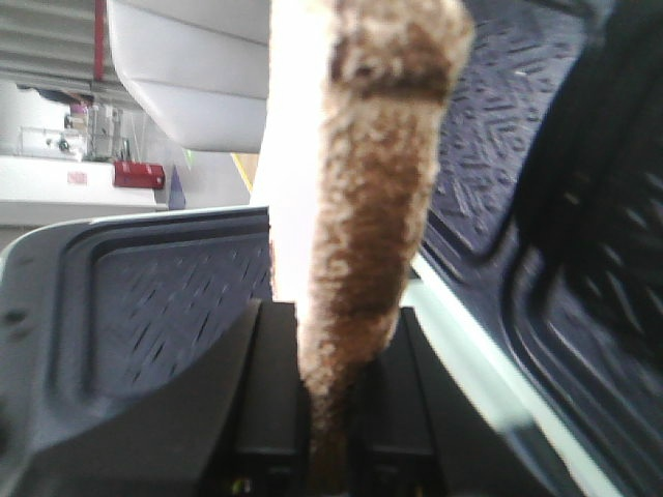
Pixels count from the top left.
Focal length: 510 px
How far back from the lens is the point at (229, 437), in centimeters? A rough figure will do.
7 cm

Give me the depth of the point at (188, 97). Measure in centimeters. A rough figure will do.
113 cm

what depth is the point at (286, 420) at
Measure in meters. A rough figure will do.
0.08 m

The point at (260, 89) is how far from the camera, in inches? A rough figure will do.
47 in

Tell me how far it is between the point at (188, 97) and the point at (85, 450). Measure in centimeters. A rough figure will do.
115 cm

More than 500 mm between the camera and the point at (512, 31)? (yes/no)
no

